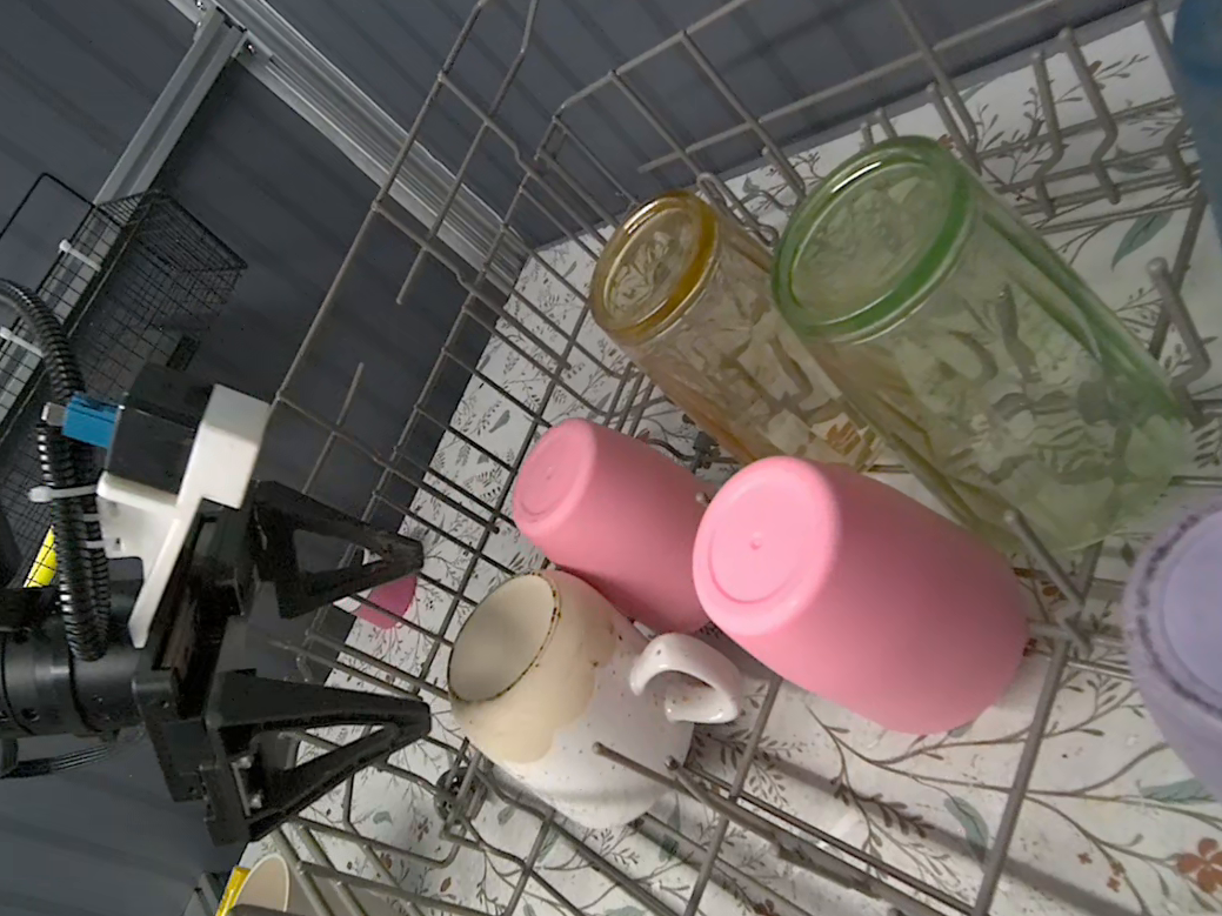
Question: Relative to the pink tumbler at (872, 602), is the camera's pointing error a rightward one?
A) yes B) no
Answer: B

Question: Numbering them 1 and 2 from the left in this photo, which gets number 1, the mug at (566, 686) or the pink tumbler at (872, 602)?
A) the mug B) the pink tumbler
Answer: A

